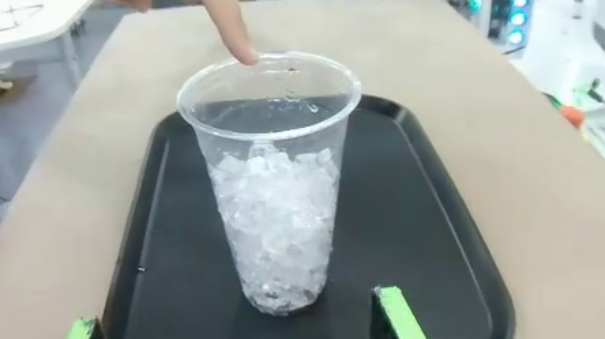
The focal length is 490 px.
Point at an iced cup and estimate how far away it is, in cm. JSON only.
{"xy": [284, 206], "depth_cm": 24.4}
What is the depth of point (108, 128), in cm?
52.3
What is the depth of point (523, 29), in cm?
240.1
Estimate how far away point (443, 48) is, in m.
0.641
